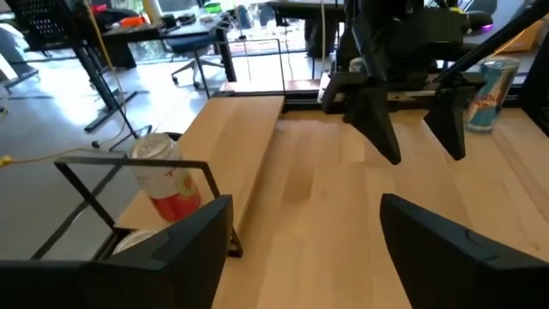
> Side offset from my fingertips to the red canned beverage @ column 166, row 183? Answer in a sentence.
Compared with the fingertips, the red canned beverage @ column 166, row 183 sits off to the side by 15.1 centimetres left.
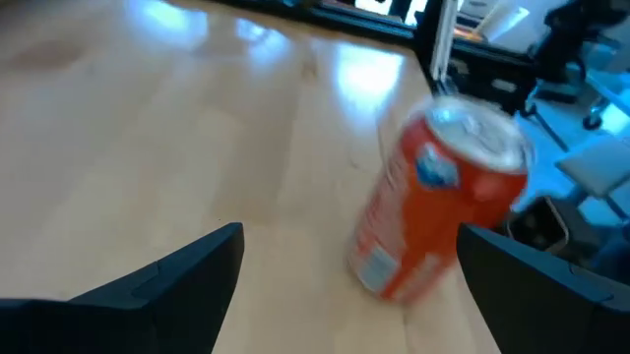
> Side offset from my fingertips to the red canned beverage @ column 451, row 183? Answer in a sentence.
Compared with the fingertips, the red canned beverage @ column 451, row 183 sits off to the side by 4.7 centimetres right.
